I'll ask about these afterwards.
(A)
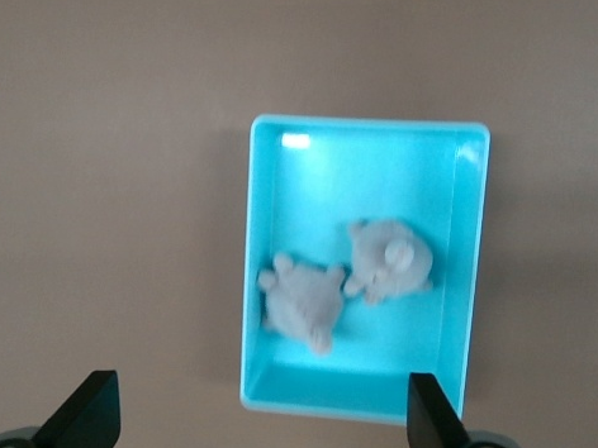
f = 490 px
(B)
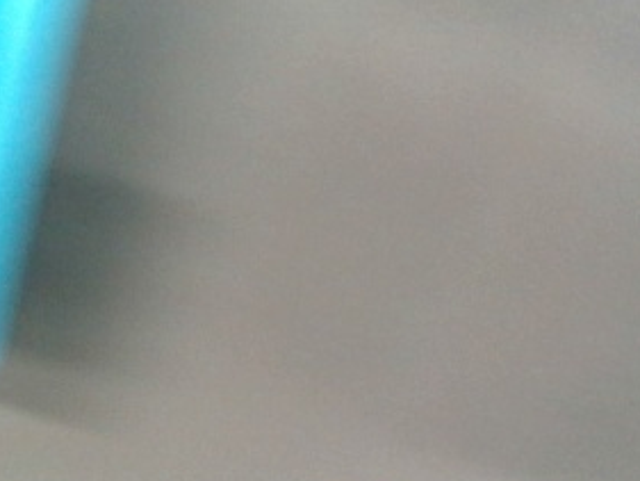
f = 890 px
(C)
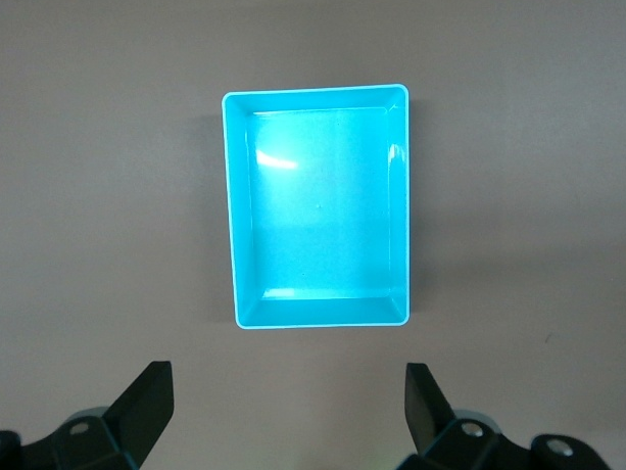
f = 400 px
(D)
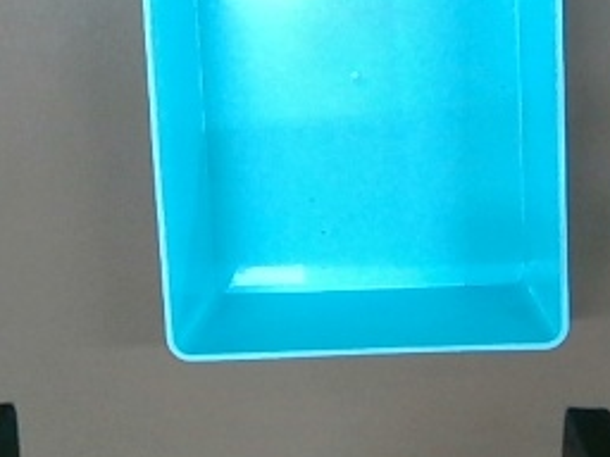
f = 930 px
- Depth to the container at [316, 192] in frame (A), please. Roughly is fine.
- Maybe 24 inches.
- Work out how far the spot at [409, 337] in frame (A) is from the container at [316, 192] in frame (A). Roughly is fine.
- I get 9 inches.
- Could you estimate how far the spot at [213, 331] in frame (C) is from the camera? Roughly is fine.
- The depth is 26 inches.
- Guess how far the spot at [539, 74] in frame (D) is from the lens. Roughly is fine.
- Depth: 22 inches.
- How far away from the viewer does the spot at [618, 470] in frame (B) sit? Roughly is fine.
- Maybe 17 inches.
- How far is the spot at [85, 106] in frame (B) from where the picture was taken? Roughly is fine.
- 14 inches.
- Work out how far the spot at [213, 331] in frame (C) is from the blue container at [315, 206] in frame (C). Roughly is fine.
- Straight line: 11 inches.
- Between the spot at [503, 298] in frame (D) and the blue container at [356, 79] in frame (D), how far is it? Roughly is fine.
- Best guess: 7 inches.
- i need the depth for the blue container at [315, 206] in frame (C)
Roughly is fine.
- It's 25 inches away.
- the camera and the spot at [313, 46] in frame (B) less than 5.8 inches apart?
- Nope.
